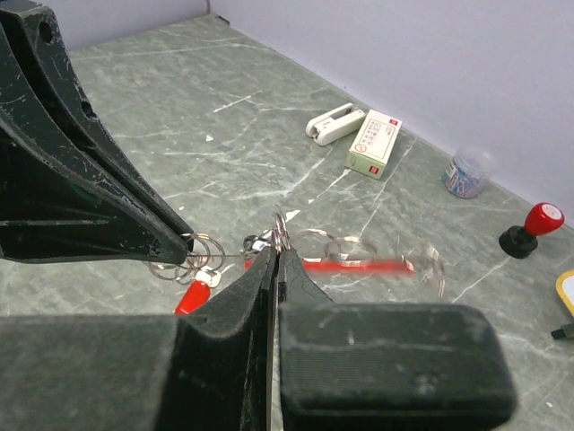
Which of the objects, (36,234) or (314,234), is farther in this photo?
(314,234)

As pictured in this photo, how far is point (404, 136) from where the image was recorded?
593 millimetres

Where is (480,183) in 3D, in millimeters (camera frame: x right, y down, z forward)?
(266, -42, 499)

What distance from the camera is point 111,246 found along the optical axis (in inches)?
6.77

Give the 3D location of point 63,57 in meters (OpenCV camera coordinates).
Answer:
(-0.097, -0.066, 0.147)

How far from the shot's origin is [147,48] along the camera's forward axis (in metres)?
0.649

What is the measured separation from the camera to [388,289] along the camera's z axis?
403 mm

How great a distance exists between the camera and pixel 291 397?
0.029 m

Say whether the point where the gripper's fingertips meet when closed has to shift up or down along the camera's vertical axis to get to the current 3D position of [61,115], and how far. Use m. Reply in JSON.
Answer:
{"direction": "up", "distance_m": 0.057}

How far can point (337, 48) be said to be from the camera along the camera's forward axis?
0.641 meters

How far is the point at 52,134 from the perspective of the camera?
0.134 meters

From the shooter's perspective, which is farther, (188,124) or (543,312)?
(188,124)

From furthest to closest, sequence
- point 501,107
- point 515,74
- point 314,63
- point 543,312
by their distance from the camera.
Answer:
point 314,63, point 501,107, point 515,74, point 543,312

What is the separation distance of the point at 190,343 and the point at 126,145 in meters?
0.511

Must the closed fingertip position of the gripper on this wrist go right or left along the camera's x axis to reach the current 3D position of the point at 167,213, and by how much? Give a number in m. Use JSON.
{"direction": "left", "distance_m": 0.060}

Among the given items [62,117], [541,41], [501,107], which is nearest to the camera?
[62,117]

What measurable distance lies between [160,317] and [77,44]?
30.38 inches

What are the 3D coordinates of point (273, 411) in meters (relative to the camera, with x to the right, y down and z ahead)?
(-0.004, 0.042, 0.074)

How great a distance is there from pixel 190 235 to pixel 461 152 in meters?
0.447

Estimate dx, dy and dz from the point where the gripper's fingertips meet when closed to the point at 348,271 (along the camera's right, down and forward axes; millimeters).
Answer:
(67, 51, 260)

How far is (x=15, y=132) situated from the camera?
12.1 centimetres

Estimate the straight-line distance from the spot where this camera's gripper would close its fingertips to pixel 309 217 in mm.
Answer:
304

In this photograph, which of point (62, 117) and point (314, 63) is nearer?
point (62, 117)

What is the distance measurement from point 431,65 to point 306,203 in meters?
0.306

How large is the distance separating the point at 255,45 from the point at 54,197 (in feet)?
2.150

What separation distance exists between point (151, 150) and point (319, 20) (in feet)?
1.276

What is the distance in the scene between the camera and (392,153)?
55.9 centimetres
